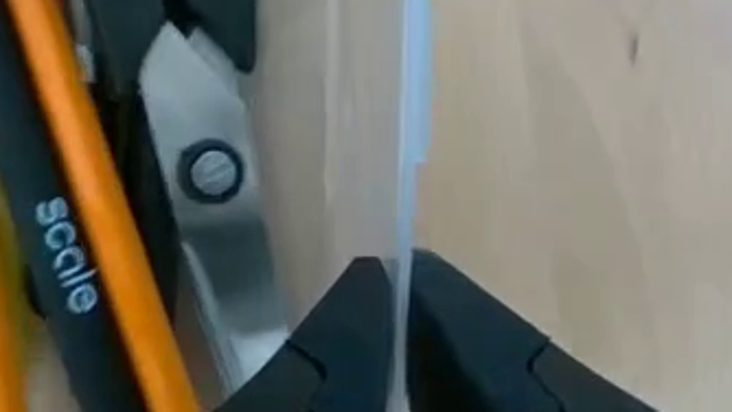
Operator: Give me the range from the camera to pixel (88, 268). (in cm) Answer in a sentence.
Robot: The distance from the camera to pixel (88, 268) is 10.0cm.
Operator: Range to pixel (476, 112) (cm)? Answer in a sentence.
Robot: The distance from the camera to pixel (476, 112) comes out to 13.0cm.
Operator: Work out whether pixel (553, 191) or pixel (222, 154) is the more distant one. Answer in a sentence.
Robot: Of pixel (553, 191) and pixel (222, 154), the one farther from the camera is pixel (553, 191).
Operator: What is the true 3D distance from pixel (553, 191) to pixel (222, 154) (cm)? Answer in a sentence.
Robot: The straight-line distance between pixel (553, 191) and pixel (222, 154) is 6.2cm.
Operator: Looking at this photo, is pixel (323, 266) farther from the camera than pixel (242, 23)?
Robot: yes
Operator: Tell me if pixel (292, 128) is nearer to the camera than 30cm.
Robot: yes
